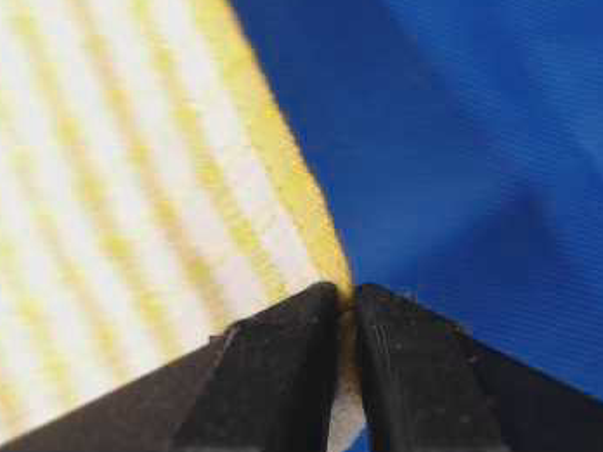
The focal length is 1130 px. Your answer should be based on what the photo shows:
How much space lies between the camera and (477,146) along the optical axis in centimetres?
25.4

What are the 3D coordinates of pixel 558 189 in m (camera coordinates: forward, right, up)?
(0.251, 0.058, 0.008)

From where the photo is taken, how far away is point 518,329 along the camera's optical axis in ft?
0.79

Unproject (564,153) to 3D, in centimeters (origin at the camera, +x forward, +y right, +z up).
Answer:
(25.4, 6.0, 1.7)

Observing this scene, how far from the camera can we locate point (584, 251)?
0.25m

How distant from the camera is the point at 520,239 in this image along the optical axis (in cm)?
24.7

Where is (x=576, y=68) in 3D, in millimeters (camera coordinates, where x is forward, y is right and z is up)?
(260, 64, 37)

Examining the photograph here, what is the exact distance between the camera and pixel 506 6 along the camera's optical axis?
0.869ft

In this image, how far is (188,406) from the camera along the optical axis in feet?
0.32

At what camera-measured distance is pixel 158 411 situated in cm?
9.6

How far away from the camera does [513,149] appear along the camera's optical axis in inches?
10.01

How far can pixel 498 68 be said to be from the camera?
10.25 inches
